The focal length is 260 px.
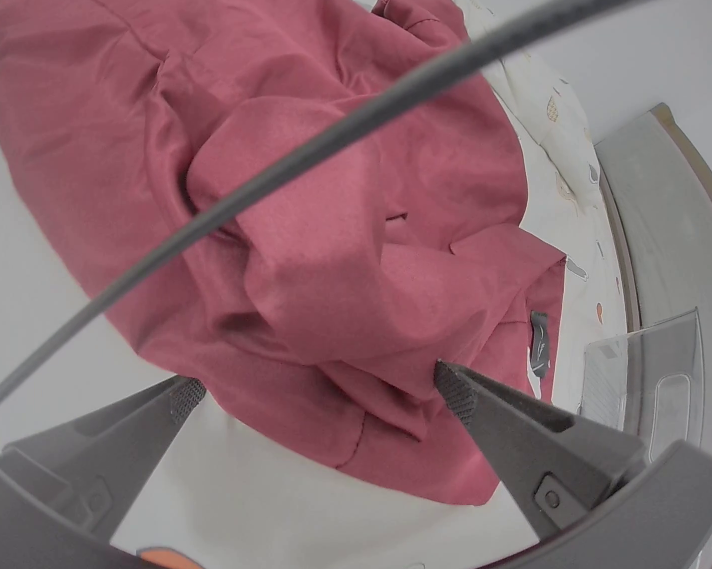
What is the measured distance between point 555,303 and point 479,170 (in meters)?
0.127

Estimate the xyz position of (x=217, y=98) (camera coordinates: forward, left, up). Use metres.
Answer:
(0.100, 0.070, 0.095)

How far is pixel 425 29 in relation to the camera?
14.3 cm

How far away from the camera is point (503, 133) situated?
173mm

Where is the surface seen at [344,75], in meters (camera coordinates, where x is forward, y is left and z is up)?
(0.160, 0.005, 0.159)

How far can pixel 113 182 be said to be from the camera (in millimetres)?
72

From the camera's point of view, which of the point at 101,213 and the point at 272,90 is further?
the point at 272,90

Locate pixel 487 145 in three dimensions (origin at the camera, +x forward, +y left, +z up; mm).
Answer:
(175, -106, 103)

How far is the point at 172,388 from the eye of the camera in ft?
0.230

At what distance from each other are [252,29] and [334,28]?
8.0 cm

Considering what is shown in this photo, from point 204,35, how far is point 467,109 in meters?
0.197

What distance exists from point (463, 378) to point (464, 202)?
0.442 feet

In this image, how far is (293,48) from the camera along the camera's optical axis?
0.126 m

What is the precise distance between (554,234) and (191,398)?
0.388 meters

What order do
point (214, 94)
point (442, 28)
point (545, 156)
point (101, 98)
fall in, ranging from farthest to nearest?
point (545, 156) → point (442, 28) → point (214, 94) → point (101, 98)

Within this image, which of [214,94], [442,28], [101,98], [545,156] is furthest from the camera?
[545,156]

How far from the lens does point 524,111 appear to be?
1.106 ft

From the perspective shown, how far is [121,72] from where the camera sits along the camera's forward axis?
0.223 ft

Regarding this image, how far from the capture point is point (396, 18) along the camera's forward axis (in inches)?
6.04

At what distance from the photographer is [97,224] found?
2.69 inches

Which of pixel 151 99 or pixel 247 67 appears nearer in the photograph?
pixel 151 99

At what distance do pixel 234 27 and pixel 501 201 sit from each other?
231 millimetres

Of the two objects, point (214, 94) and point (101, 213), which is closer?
point (101, 213)
